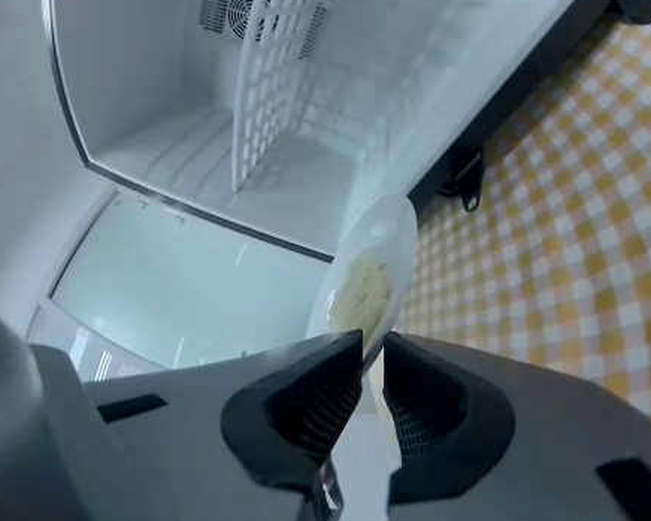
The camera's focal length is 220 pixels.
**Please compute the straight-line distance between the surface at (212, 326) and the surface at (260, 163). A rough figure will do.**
125 centimetres

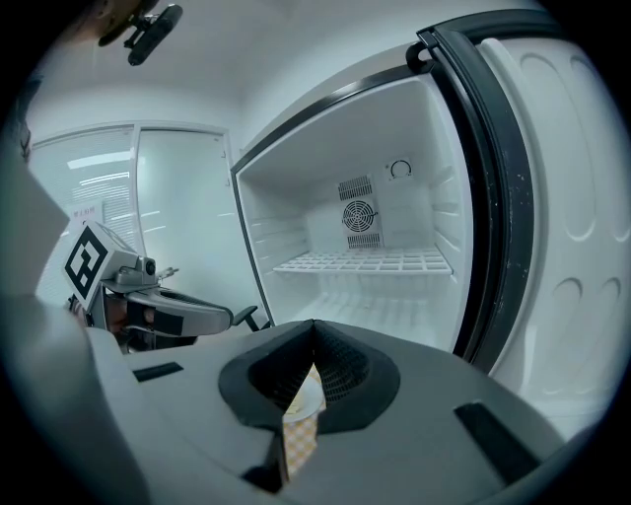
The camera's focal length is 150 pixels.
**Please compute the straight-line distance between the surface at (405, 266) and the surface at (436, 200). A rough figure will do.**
13 centimetres

